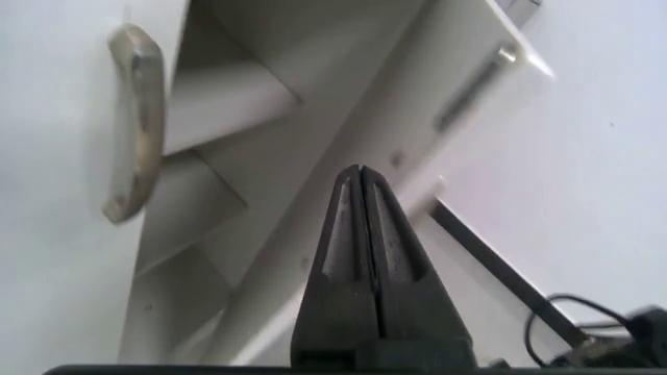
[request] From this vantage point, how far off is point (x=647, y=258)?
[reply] 35.6 inches.
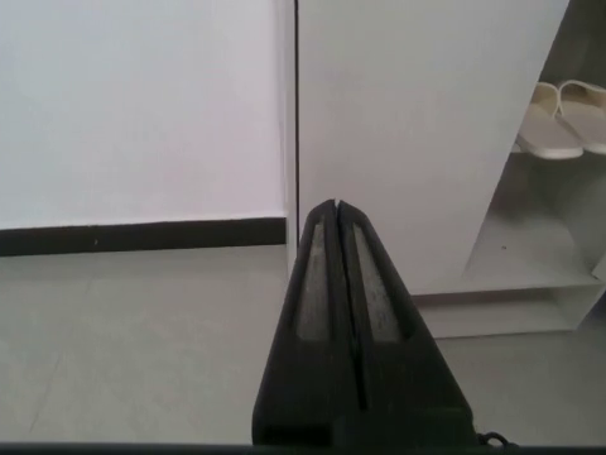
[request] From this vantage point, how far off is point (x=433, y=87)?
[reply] 14.9 inches.
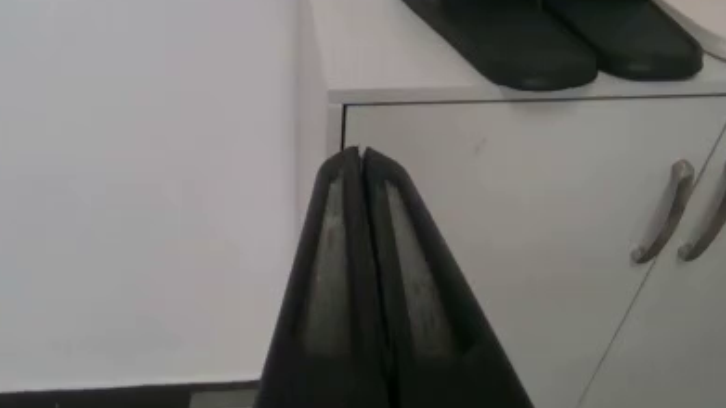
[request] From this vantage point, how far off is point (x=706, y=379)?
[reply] 22.4 inches.
